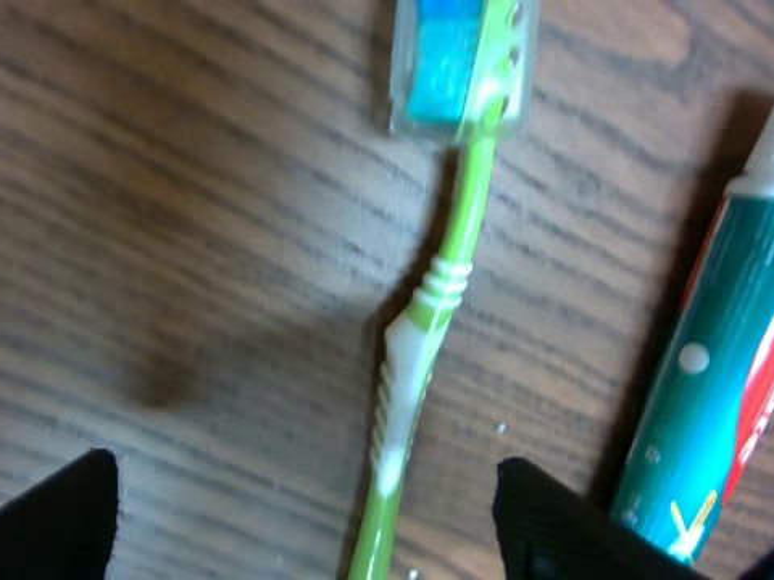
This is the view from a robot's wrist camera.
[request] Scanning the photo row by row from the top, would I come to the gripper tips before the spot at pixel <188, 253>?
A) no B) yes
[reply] A
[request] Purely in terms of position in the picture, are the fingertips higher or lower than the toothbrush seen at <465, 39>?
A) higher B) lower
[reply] B
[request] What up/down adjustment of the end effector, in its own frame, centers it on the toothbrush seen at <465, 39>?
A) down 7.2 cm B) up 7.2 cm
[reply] B
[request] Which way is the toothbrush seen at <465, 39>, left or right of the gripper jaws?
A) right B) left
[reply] A
